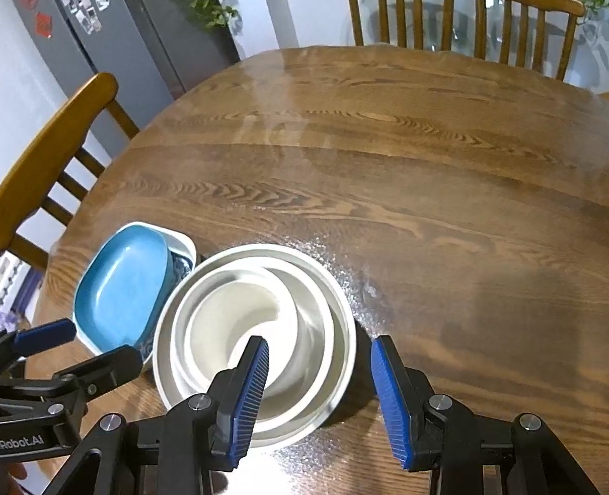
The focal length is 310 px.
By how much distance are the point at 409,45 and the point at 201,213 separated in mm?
1071

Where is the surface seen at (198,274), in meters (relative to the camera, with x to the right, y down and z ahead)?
(-0.078, 0.019, 0.219)

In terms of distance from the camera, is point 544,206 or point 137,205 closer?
point 544,206

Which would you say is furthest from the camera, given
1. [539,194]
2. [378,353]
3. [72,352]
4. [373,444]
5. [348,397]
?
[72,352]

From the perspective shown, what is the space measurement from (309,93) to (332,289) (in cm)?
35.0

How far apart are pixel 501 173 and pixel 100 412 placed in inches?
19.04

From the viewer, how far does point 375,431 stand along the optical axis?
185 mm

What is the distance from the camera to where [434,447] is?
0.062m

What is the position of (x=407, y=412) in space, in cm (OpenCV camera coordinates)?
(2.8, 4.5, 7.3)

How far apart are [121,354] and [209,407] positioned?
8.6 centimetres

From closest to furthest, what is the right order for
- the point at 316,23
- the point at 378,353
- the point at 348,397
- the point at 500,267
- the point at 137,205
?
the point at 378,353, the point at 348,397, the point at 500,267, the point at 137,205, the point at 316,23

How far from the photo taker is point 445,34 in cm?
82.2

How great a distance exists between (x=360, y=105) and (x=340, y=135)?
7.0cm

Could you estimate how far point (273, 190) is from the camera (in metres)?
0.327

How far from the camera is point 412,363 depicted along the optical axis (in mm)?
205

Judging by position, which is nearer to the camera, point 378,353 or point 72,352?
point 378,353

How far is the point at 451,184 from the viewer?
28.3 cm

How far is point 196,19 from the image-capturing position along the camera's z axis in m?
1.000

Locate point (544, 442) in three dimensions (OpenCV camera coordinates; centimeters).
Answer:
(6.3, 5.1, 5.1)

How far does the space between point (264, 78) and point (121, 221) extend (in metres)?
0.339

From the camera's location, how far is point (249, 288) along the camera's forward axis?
0.201m

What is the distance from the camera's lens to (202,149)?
1.331ft

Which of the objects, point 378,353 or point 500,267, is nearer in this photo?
point 378,353
